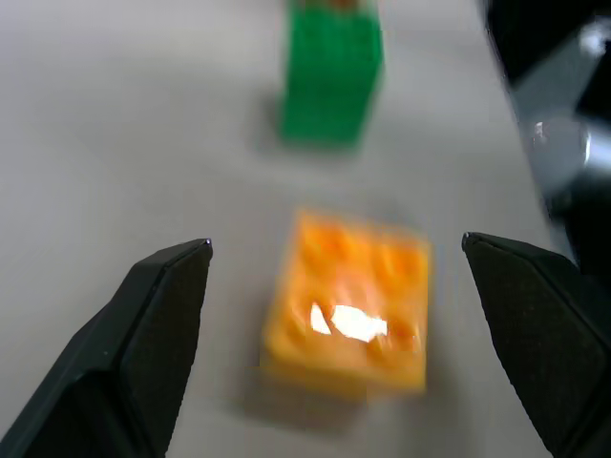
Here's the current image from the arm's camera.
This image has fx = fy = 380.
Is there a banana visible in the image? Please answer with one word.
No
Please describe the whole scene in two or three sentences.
Two dark gripper fingers extend into view from the lower left and lower right, on either side of an orange block with round studs on its top. A green block stands farther back on the plain grey surface. Some dark and metallic equipment is partly visible at the upper right, and much of the image is out of focus.
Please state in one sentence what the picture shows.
The picture shows a blurry close view of an orange block between two dark gripper fingers, with a green block behind it on a grey surface.
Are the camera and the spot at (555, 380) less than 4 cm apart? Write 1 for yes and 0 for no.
0
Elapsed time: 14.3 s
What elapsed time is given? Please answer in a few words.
14.3 seconds
